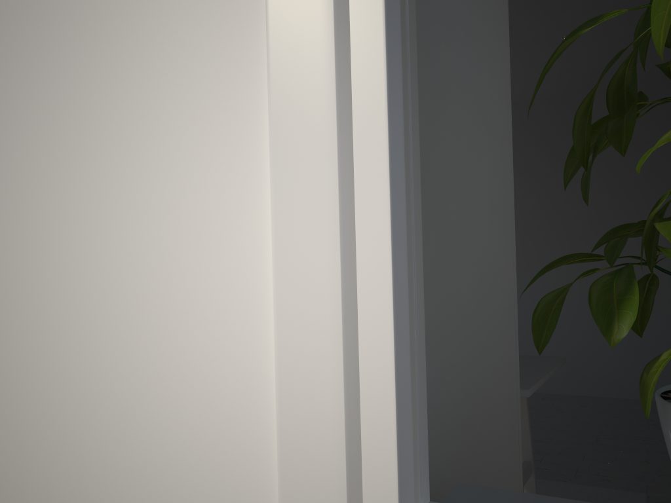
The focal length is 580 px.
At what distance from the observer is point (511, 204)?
93 cm

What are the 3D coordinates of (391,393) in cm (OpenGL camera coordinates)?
(3, -6, -27)

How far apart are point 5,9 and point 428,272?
0.42m

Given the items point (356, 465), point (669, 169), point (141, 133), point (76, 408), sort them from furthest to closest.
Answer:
1. point (669, 169)
2. point (76, 408)
3. point (141, 133)
4. point (356, 465)

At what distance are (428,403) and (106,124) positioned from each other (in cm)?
39

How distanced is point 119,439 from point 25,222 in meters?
0.17

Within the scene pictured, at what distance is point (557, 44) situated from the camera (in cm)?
391

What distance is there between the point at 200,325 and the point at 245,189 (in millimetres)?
83

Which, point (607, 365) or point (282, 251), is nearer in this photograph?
point (282, 251)

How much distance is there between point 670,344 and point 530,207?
156 centimetres

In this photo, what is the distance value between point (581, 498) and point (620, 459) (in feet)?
2.38

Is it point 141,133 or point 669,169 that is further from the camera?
point 669,169

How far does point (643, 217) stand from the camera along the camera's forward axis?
184 inches

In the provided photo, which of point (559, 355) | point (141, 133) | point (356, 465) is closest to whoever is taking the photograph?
point (356, 465)

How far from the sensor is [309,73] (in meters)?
0.29

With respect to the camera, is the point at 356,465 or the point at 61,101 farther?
the point at 61,101

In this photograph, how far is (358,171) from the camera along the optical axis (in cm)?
28

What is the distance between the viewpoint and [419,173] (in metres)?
0.29

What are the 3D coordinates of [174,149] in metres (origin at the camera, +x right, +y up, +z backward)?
(-0.10, 0.07, -0.34)

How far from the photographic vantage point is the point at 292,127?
295 mm

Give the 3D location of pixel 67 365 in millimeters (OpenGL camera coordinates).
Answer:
(-182, -62, -394)

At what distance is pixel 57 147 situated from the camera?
40cm

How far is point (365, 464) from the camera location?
0.28 m
